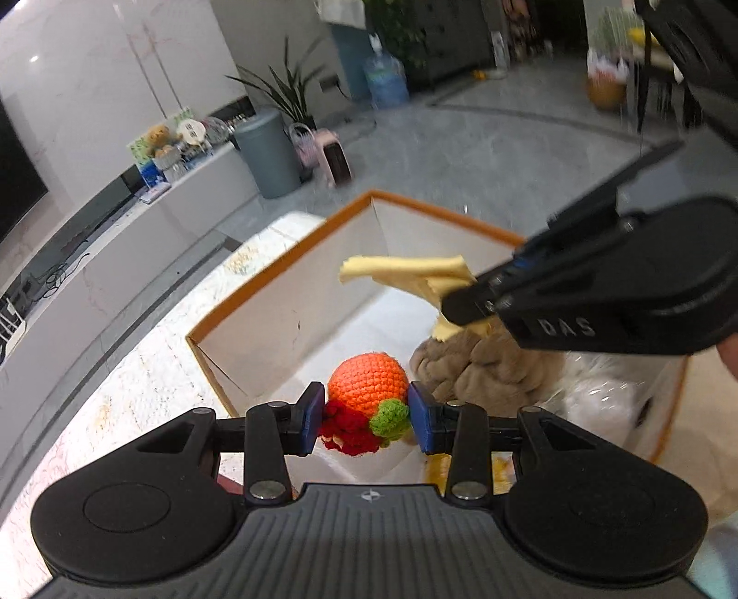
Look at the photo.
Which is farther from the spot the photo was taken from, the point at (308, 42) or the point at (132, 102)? The point at (308, 42).
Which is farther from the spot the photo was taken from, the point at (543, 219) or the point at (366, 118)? The point at (366, 118).
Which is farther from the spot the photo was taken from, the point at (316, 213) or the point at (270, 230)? The point at (316, 213).
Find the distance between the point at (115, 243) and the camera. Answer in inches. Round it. 47 in.
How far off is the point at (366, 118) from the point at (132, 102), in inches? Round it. 58 in.
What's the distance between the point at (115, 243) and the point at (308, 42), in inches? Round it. 64 in.
